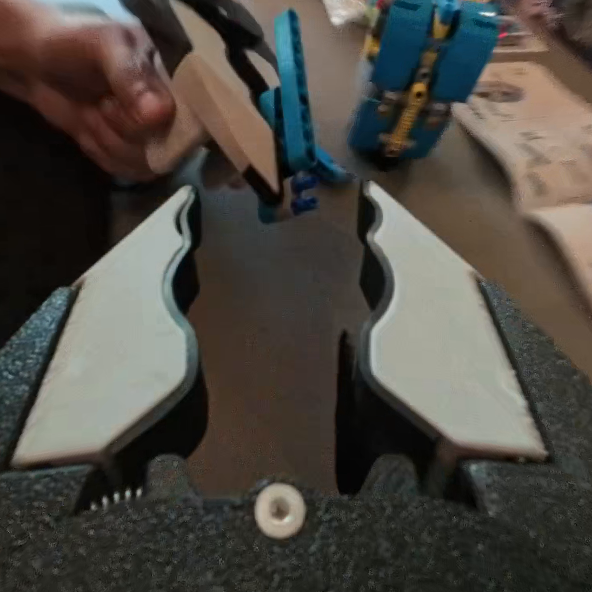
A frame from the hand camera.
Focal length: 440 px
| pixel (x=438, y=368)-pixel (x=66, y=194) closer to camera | pixel (x=438, y=368) |
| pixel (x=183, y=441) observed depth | 77 millimetres |
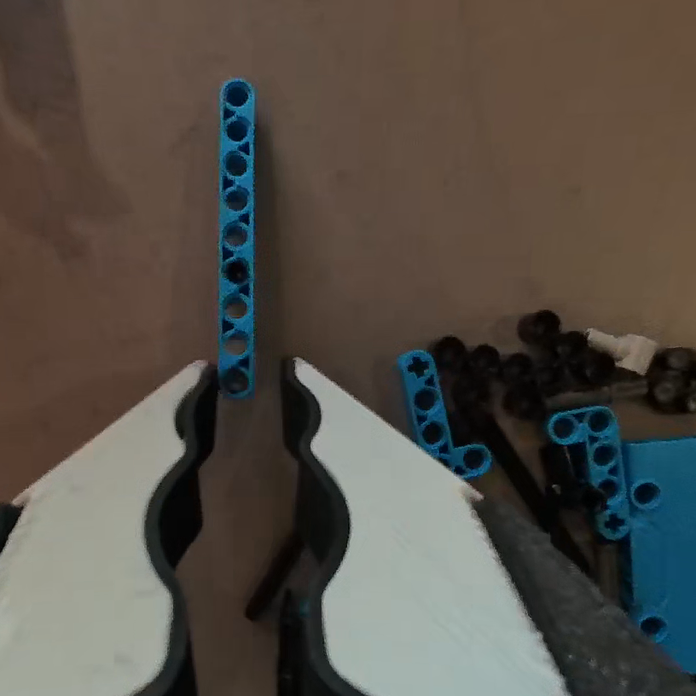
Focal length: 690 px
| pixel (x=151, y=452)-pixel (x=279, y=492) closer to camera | pixel (x=151, y=452) |
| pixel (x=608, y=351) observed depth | 170 millimetres |
